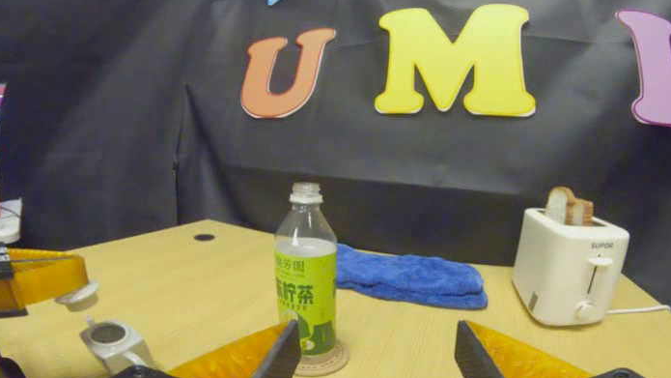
* **the spot at pixel (374, 136) camera range:** 69.2 centimeters.
* **the spot at pixel (370, 124) distance from lens:** 69.9 centimeters.
* **Distance (the spot at pixel (169, 192), the spot at pixel (538, 18)):** 131.1 centimeters.
